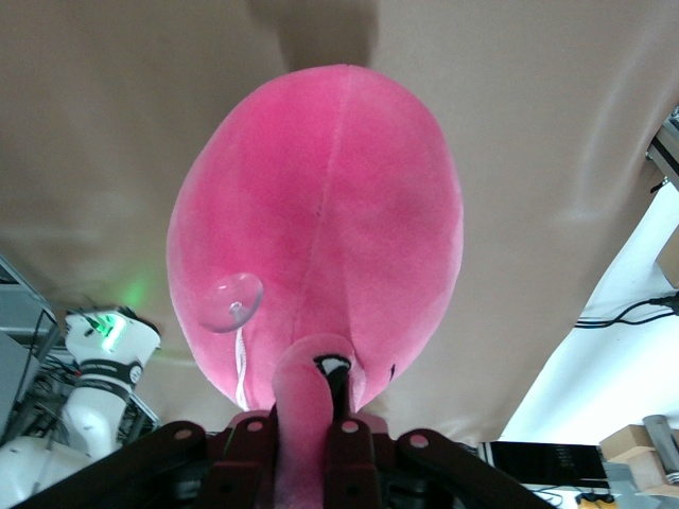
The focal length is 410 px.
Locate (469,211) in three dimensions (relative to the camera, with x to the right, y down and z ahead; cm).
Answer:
(20.8, -7.8, 67.5)

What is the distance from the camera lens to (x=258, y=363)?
0.463ft

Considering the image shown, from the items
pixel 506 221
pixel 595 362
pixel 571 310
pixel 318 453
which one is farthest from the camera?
pixel 595 362

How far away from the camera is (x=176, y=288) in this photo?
16.8 cm

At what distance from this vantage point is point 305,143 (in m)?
0.16

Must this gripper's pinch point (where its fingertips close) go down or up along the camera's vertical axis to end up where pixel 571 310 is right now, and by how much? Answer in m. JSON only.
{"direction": "down", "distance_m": 0.045}

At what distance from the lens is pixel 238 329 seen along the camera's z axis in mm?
147

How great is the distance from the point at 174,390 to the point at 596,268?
3.973 feet

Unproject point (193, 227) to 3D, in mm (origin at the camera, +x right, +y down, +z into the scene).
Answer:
(-58, -12, 161)

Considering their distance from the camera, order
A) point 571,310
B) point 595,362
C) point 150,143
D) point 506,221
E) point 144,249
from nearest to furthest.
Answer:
1. point 150,143
2. point 506,221
3. point 144,249
4. point 571,310
5. point 595,362

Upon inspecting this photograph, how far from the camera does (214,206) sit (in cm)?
15.9

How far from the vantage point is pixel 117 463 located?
102mm

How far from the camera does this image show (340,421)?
123 mm

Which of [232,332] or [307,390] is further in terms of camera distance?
[232,332]

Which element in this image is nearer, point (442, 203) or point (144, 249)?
point (442, 203)

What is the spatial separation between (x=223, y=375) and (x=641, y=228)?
2.514 feet

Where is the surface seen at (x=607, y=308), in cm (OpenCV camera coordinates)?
(55.8, 10.4, 85.9)

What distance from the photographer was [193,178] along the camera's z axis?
7.16 inches

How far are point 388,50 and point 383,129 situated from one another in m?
0.38

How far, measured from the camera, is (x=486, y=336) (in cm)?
95.8

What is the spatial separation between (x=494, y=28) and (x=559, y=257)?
439 millimetres

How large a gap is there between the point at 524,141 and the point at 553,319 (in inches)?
18.91

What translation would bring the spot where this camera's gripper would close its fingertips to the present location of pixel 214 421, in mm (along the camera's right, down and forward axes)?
(-456, 531, 1328)

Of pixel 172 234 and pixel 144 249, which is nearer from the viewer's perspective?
pixel 172 234

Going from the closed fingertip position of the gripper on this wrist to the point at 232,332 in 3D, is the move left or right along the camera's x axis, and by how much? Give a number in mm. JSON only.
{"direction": "left", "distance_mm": 29}

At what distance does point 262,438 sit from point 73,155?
2.254 feet

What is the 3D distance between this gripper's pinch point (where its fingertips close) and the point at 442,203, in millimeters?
101
